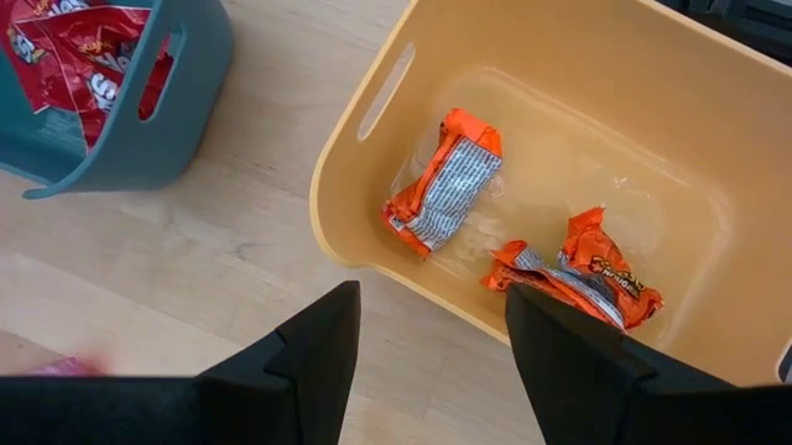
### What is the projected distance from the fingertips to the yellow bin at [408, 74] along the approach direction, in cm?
9.9

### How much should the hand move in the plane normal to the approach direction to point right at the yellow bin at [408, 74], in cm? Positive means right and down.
-0.6, -5.6

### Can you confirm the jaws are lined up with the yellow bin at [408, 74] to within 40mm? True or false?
false

